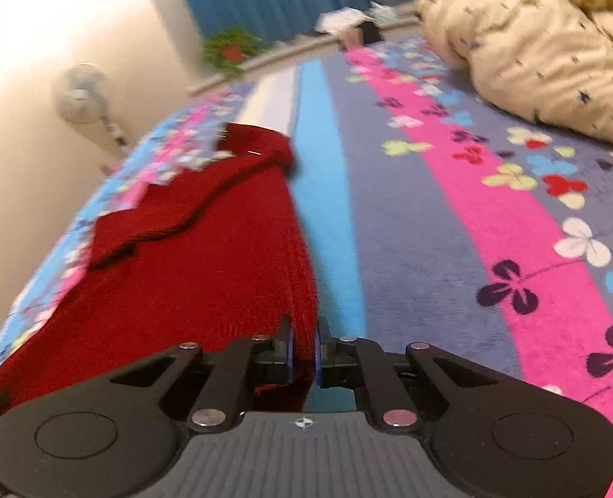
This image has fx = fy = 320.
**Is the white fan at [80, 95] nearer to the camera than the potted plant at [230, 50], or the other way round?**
the white fan

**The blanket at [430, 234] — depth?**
33.6 cm, roughly.

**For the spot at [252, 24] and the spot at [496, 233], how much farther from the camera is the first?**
About 180.0 cm.

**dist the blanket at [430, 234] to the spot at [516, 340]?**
Approximately 15.5 cm.

